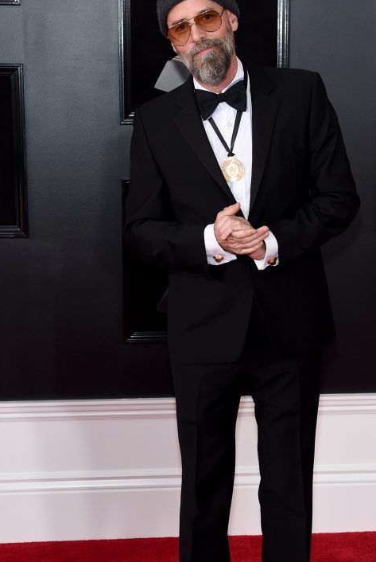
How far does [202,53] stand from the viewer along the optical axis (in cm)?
255

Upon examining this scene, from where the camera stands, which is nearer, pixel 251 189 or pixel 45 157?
pixel 251 189

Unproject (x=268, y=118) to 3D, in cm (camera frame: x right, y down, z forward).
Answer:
(23, -46, 255)

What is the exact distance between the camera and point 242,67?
2670 mm

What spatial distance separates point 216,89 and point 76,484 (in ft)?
5.97

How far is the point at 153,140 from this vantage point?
2.64 m

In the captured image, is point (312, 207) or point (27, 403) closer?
point (312, 207)

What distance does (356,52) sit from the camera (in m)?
3.51

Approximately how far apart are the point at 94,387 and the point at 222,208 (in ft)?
4.49

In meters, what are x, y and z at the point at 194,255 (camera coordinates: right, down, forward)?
(0.02, -0.07, 2.48)

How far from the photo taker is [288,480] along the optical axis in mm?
2595

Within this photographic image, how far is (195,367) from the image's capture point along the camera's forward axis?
256cm

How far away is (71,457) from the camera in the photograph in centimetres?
366

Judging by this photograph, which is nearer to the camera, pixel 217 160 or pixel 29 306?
pixel 217 160

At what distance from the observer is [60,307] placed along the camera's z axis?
3.61 metres

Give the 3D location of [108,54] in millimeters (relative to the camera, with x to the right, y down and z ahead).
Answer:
(-306, -872, 3485)

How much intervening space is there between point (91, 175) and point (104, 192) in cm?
8

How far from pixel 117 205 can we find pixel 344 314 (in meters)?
1.03

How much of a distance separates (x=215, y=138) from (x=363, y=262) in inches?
48.4

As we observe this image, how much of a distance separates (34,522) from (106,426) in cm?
50

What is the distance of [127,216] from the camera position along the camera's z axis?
270 centimetres
